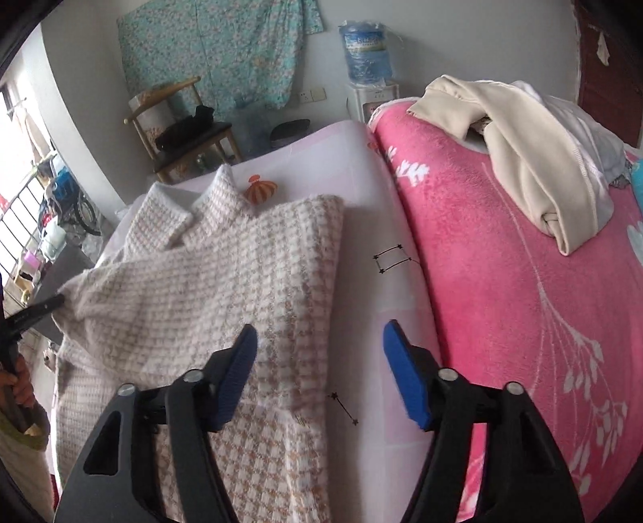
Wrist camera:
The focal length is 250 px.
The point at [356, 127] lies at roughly 37.7 cm from the camera.
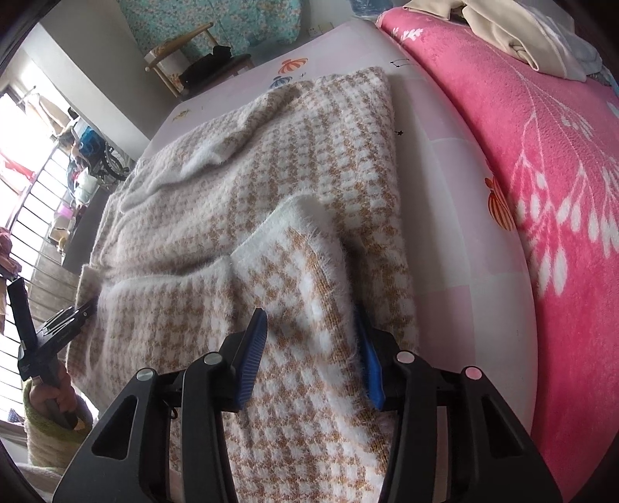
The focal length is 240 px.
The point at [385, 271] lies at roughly 10.9 cm from the camera.
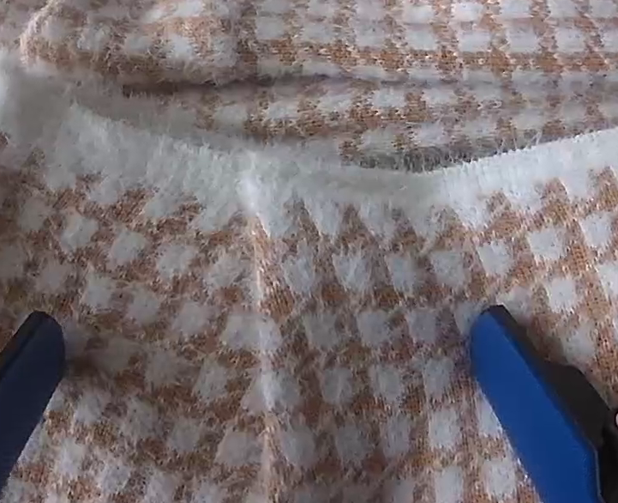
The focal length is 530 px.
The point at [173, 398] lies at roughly 10.8 cm from the camera.
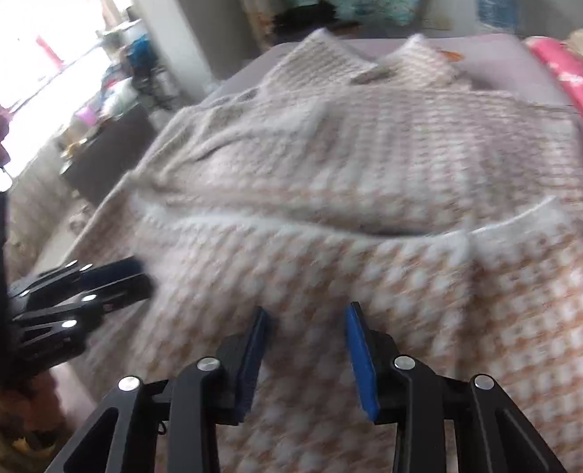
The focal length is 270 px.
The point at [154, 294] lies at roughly 15.4 cm from the camera.
